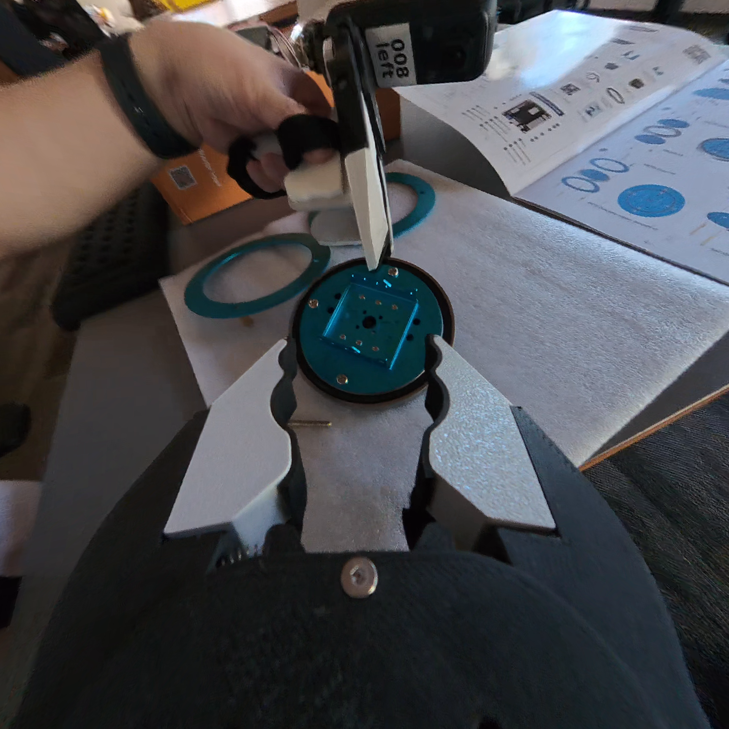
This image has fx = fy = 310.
### Is distance camera to the thin brass screw at column 310, row 424 smaller than 8 centimeters? Reply YES or NO.
NO

### Camera distance of the point at column 623, row 351? Answer in cm. Just the number.
16.1

### Camera distance of the open printed booklet at column 591, row 118? Answer in cm. Just the number.
28.0

### Which has the larger depth value, the point at column 32, row 653 or the point at column 196, row 100?
point at column 196, row 100

### Estimate the distance from the camera to the point at column 6, row 69. Answer in cm. Just the number.
137.6

### how far away is the orange box at column 197, row 185 from the camera in this shot
Answer in cm. Just the number.
32.3

